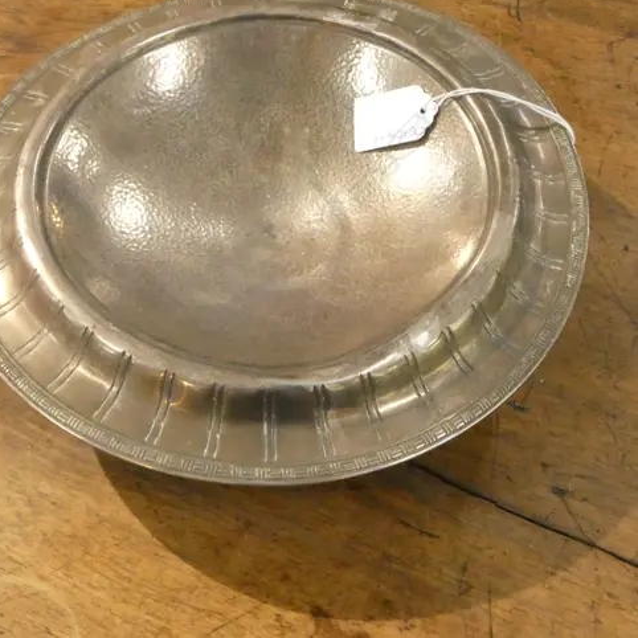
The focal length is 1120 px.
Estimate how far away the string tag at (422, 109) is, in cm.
48.2
